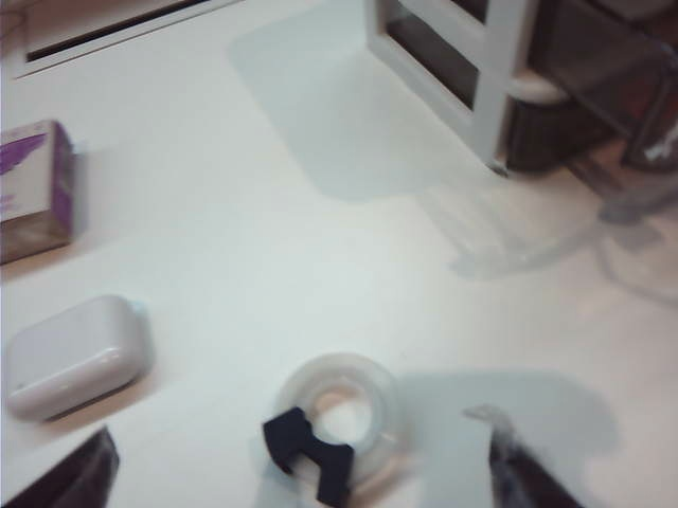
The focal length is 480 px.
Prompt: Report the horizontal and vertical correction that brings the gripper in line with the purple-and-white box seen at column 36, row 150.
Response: 16.2 centimetres to the left, then 0.2 centimetres up

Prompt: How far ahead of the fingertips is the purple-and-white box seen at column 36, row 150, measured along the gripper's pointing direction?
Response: approx. 19.1 centimetres

